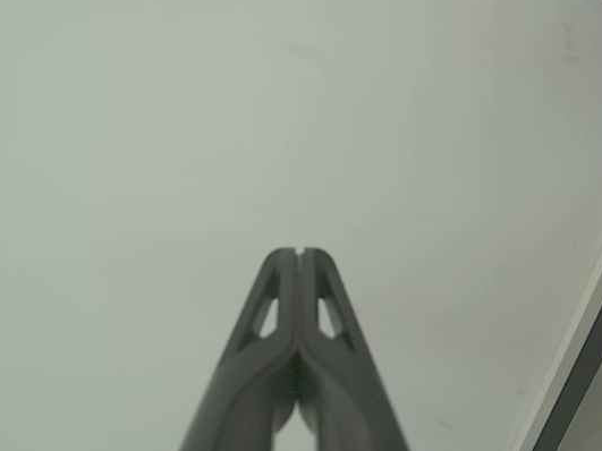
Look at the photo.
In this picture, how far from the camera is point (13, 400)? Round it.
78 cm, roughly.
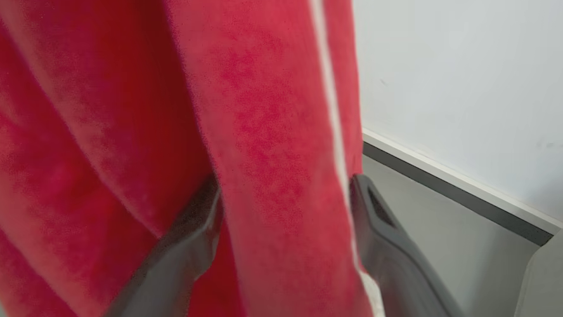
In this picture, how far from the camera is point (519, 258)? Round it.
53 cm, roughly.
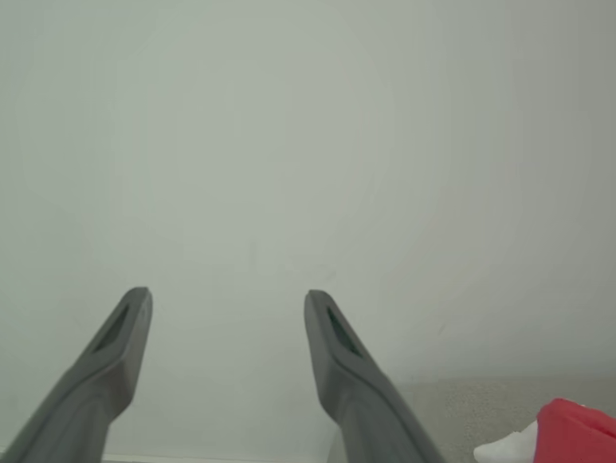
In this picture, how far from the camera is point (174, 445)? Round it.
67 cm, roughly.
